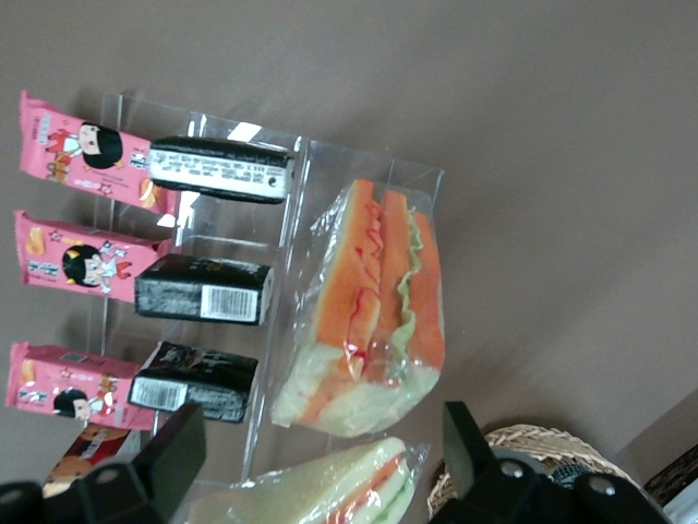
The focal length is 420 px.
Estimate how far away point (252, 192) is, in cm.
23.3
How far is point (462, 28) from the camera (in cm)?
34.7
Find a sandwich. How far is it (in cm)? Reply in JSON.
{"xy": [366, 362], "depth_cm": 14.1}
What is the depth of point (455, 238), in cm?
39.5
